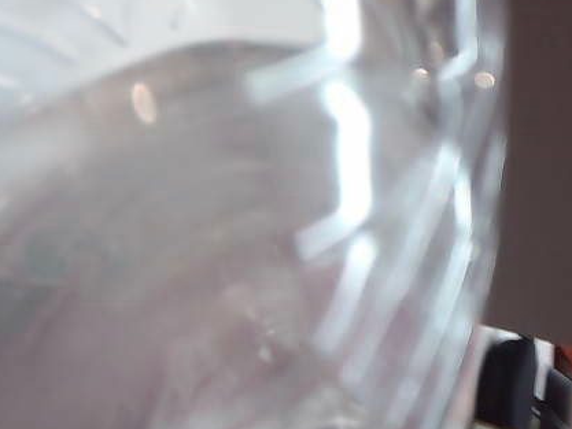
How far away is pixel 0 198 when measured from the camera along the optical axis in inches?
9.75

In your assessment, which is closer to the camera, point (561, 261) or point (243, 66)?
point (243, 66)

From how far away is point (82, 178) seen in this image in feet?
0.896

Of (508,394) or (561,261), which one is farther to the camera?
(508,394)

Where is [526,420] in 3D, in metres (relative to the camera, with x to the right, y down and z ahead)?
(0.330, 0.282, 0.858)

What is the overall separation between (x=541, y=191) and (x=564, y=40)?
0.123 m

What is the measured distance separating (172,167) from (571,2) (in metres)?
0.298

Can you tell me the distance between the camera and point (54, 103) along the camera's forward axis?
258 millimetres

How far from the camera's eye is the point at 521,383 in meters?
0.852

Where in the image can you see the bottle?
(158,195)

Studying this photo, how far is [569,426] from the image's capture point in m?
1.139

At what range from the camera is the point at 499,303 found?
56.6 cm

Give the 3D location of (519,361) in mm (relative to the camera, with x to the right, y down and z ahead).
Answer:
(325, 204, 865)

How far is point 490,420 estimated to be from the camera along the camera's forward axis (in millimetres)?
828

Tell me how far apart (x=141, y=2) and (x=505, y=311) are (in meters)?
0.436

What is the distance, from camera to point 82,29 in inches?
10.21

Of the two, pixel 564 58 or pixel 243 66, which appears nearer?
pixel 243 66
